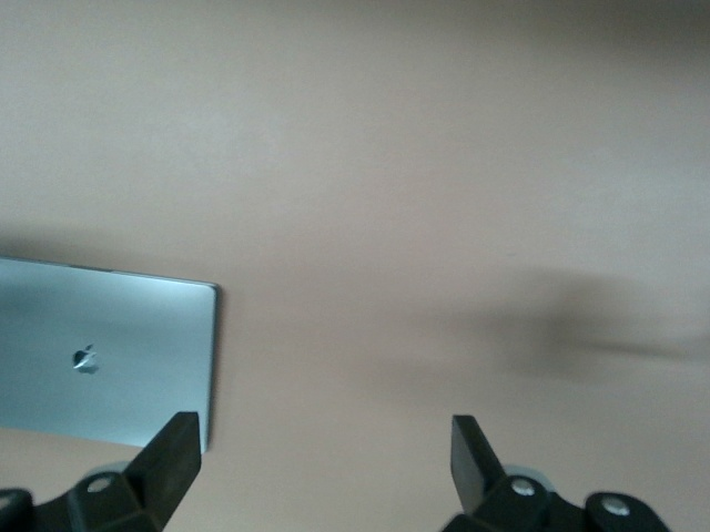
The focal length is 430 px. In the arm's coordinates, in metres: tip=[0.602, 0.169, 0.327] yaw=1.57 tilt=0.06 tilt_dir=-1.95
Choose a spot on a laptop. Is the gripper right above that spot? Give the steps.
Laptop: pixel (107, 351)
Where the gripper would land: (361, 292)
Gap right in the picture ≈ -0.303 m
Gap up in the picture ≈ -0.067 m
Picture right, in the arm's axes = (cos(yaw), sin(yaw)) = (cos(1.57), sin(1.57)) = (0.001, 1.000)
Picture up, in the arm's axes = (-sin(yaw), cos(yaw)) = (-1.000, 0.001)
Move = gap right * picture right + gap up * picture up = -0.303 * (0.001, 1.000) + (-0.067) * (-1.000, 0.001) = (0.067, -0.303) m
Target = tip + move = (0.602, 0.169) + (0.067, -0.303) = (0.669, -0.134) m
Length of the move = sqrt(0.067^2 + (-0.303)^2) = 0.310 m
Lined up (within 0.02 m)? 0.310 >= 0.02, so no
